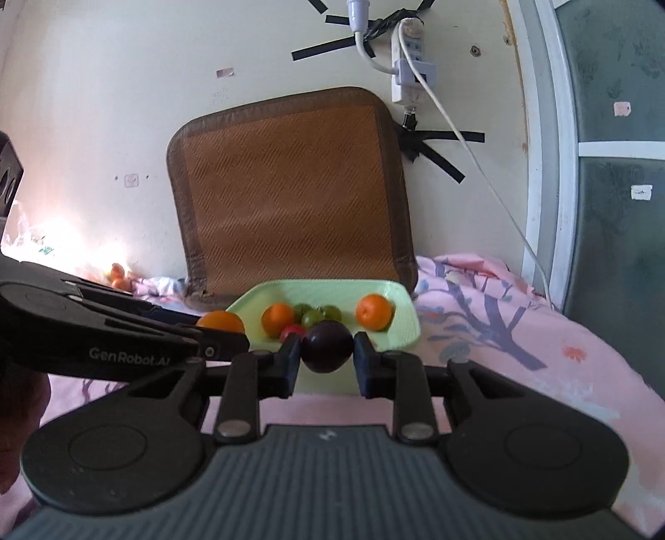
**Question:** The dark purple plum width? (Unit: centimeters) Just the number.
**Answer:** 2.5

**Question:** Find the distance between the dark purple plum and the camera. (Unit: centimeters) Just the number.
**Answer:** 13.0

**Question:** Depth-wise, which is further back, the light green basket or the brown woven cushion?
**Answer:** brown woven cushion

